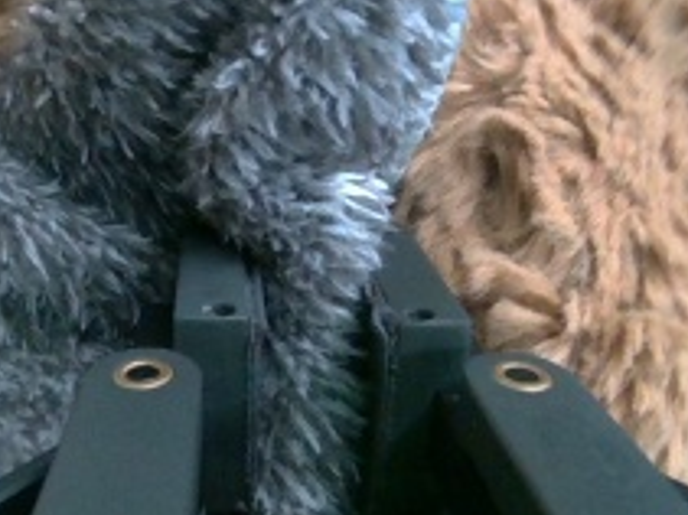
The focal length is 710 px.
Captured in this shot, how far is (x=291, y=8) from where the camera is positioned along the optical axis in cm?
9.5

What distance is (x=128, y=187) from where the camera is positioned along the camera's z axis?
0.11 m

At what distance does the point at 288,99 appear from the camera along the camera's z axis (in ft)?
0.31

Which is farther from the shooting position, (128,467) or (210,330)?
(210,330)

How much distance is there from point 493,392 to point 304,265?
0.095 ft

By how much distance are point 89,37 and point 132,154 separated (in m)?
0.02

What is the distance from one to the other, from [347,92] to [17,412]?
2.52 inches

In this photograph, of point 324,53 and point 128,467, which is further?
point 324,53

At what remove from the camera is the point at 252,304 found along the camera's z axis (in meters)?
0.09

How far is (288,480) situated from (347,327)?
0.02 metres

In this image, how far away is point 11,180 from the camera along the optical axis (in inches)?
4.13

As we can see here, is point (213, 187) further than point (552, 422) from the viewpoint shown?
Yes

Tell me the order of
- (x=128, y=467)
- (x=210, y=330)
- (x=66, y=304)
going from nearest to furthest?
(x=128, y=467) → (x=210, y=330) → (x=66, y=304)

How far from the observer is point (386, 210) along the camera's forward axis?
0.10 m

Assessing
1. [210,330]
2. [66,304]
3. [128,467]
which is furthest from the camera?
[66,304]

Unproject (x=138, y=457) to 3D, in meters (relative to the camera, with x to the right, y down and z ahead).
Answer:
(-0.019, 0.018, 0.061)

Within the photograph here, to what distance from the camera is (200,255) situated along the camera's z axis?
0.10m

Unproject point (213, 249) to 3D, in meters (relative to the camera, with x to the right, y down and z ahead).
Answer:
(-0.018, -0.001, 0.097)

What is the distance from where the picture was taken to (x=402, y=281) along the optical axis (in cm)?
9.3

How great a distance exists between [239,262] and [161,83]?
31 mm

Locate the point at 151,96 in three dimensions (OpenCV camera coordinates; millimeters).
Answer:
(-29, -24, 104)

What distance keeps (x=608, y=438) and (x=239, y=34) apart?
0.225 feet

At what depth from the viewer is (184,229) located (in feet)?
0.34
